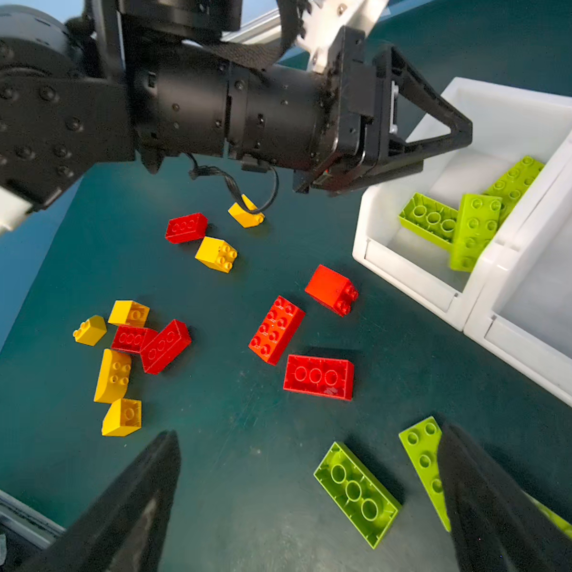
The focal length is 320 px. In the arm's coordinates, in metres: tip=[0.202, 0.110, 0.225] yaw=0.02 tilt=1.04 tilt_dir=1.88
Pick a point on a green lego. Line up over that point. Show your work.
Green lego: at (365, 501)
Spot straight below the gripper: (406, 449)
Gap right in the image: about -0.036 m
Gap up in the image: about -0.033 m
Image right, in the arm's axes = (cos(yaw), sin(yaw)) = (cos(0.02), sin(0.02)) = (1.000, 0.020)
Image up, in the arm's axes = (-sin(yaw), cos(yaw)) = (-0.020, 1.000)
Move = gap right * image right + gap up * image up = -0.036 * (1.000, 0.020) + (-0.033) * (-0.020, 1.000) = (-0.035, -0.034) m
New position = tip + move = (0.202, 0.110) + (-0.035, -0.034) = (0.167, 0.076) m
Distance to move = sqrt((-0.035)^2 + (-0.034)^2) = 0.049 m
Lined up to begin with (within 0.02 m)? 0.049 >= 0.02, so no
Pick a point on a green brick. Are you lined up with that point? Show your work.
Green brick: at (425, 217)
Spot straight below the gripper: (406, 449)
Gap right in the image: about 0.053 m
Gap up in the image: about 0.188 m
Image right, in the arm's axes = (cos(yaw), sin(yaw)) = (cos(0.02), sin(0.02)) = (1.000, 0.020)
Image up, in the arm's axes = (-sin(yaw), cos(yaw)) = (-0.020, 1.000)
Move = gap right * image right + gap up * image up = 0.053 * (1.000, 0.020) + 0.188 * (-0.020, 1.000) = (0.049, 0.189) m
New position = tip + move = (0.202, 0.110) + (0.049, 0.189) = (0.251, 0.299) m
Distance to move = sqrt(0.049^2 + 0.189^2) = 0.195 m
Lined up (within 0.02 m)? 0.195 >= 0.02, so no
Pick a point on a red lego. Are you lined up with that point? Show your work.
Red lego: at (282, 320)
Spot straight below the gripper: (406, 449)
Gap right in the image: about -0.108 m
Gap up in the image: about 0.115 m
Image right, in the arm's axes = (cos(yaw), sin(yaw)) = (cos(0.02), sin(0.02)) = (1.000, 0.020)
Image up, in the arm's axes = (-sin(yaw), cos(yaw)) = (-0.020, 1.000)
Move = gap right * image right + gap up * image up = -0.108 * (1.000, 0.020) + 0.115 * (-0.020, 1.000) = (-0.110, 0.113) m
New position = tip + move = (0.202, 0.110) + (-0.110, 0.113) = (0.092, 0.223) m
Distance to move = sqrt((-0.110)^2 + 0.113^2) = 0.158 m
Lined up (within 0.02 m)? 0.158 >= 0.02, so no
